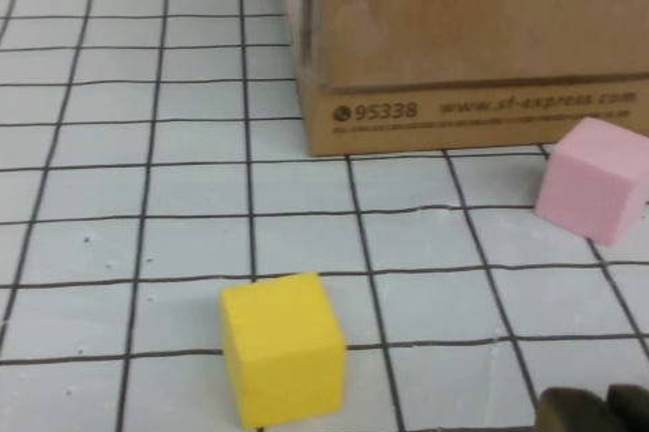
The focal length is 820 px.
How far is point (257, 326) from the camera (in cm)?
26.6
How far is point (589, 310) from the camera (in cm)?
32.5
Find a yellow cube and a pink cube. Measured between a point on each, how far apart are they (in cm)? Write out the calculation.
Yellow cube: pixel (281, 348), depth ≈ 25.9 cm
Pink cube: pixel (599, 179), depth ≈ 33.9 cm
Difference in the image plane ≈ 14.3 cm
Depth difference = 33.9 − 25.9 = 8.0 cm
Total distance = √(difference in the image plane² + depth difference²) = √(14.3² + 8.0²) = 16.4 cm
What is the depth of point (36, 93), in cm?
45.2
